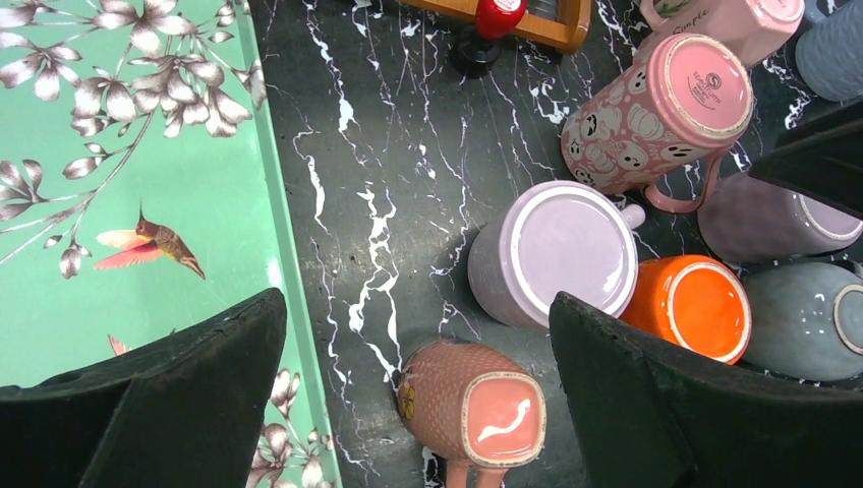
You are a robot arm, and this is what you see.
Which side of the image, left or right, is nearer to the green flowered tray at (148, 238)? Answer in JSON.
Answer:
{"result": "left"}
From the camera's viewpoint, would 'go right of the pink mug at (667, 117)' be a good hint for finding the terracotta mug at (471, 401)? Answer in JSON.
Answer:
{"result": "no"}
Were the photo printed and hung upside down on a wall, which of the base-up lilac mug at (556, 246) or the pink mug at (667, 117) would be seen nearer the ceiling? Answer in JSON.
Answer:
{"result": "the base-up lilac mug"}
